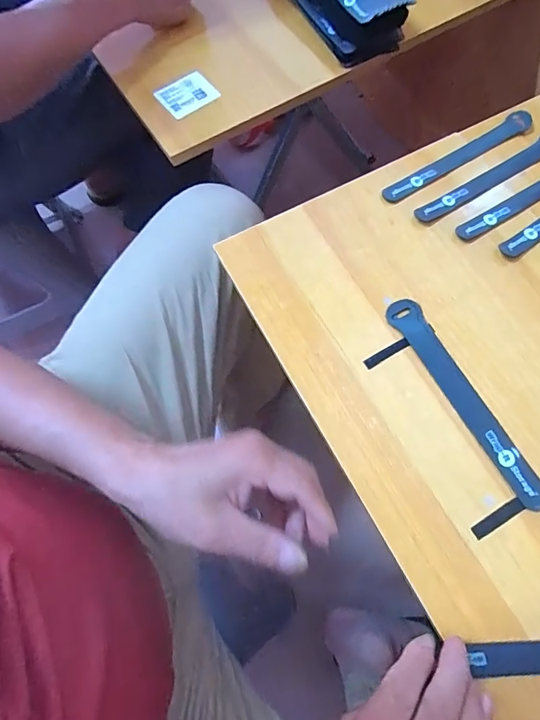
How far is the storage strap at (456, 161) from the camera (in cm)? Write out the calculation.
Opposite edges: (382, 197), (531, 116)
Physical size ≈ 18.1 cm
Apparent size = √((531 − 382)² + (197 − 116)²) = 170 px
Focal length ≈ 440 px
Depth = focal length × physical size ÷ apparent size = 440 × 18.1 ÷ 170 = 46.8 cm
